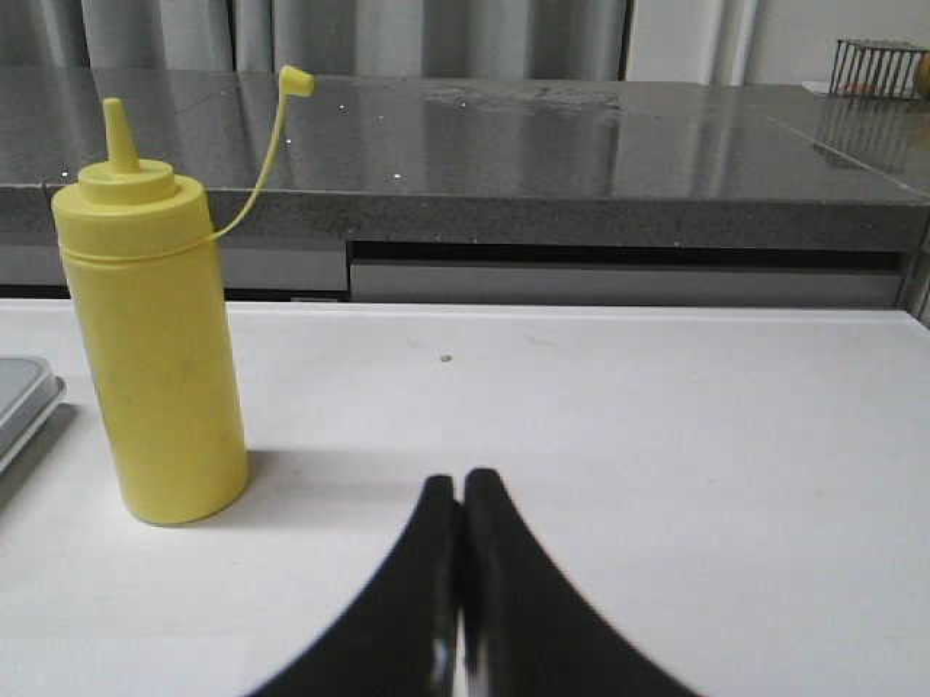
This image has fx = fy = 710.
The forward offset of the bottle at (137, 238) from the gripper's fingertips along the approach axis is 18.7 centimetres.
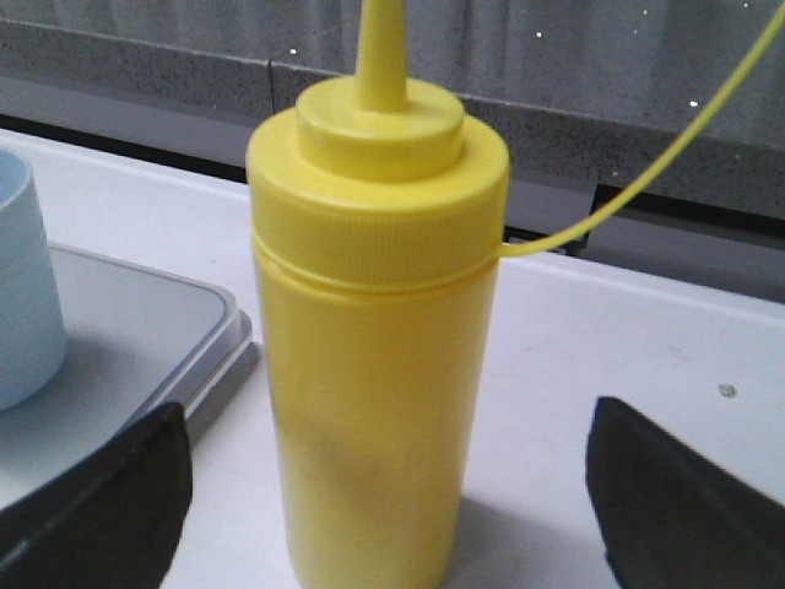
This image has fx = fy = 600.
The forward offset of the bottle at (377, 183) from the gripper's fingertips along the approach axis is 2.5 centimetres.
